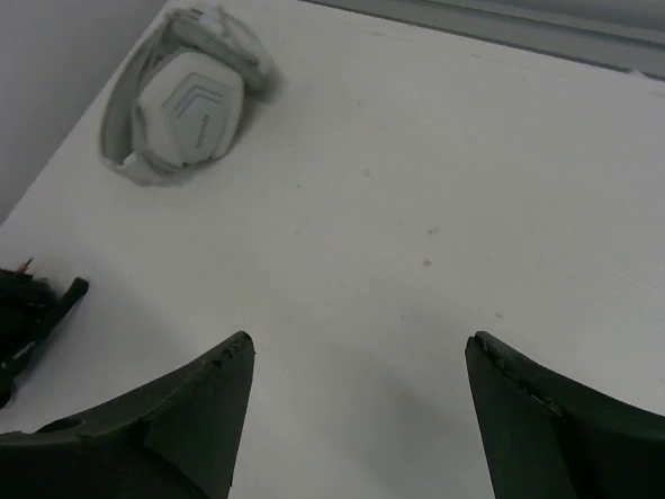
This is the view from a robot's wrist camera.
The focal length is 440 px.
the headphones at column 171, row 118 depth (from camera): 0.41 meters
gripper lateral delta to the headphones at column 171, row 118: left: 0.18 meters
